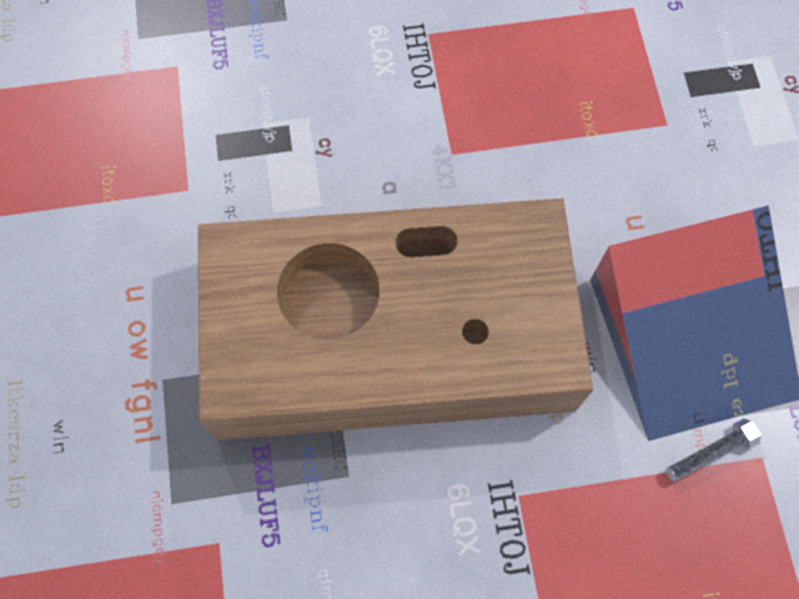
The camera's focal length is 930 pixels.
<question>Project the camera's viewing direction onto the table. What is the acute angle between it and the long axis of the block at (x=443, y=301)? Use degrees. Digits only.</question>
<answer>85</answer>
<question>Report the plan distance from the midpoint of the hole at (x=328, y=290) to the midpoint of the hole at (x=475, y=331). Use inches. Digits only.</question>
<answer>2.1</answer>
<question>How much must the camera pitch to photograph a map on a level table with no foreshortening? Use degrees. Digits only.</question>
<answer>20</answer>
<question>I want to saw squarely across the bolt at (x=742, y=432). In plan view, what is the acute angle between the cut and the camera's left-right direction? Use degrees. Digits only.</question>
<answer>62</answer>
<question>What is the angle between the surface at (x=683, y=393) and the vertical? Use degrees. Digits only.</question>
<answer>62</answer>
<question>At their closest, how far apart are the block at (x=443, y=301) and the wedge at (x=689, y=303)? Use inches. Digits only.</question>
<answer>0.5</answer>
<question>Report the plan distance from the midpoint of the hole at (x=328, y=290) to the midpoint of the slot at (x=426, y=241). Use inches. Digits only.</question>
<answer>1.6</answer>
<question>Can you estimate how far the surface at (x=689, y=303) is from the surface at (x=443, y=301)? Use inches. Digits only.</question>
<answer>3.6</answer>
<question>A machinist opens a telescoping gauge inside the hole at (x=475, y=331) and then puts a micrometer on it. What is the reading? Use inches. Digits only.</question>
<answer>0.4</answer>
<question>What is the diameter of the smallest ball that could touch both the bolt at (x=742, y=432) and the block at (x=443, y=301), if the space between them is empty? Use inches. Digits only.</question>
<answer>1.5</answer>
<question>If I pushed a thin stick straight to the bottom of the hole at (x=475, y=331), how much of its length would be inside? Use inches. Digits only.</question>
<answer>0.5</answer>
